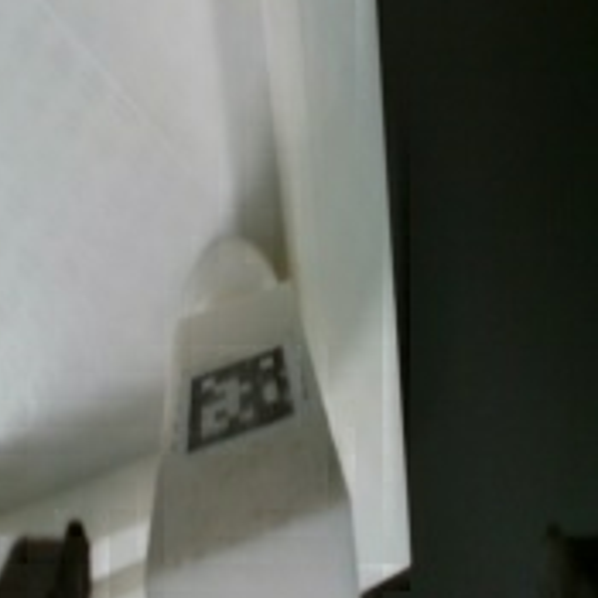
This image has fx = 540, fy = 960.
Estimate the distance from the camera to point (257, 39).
16.0 cm
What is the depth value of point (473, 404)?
19.7 cm
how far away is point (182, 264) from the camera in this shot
16.5 cm
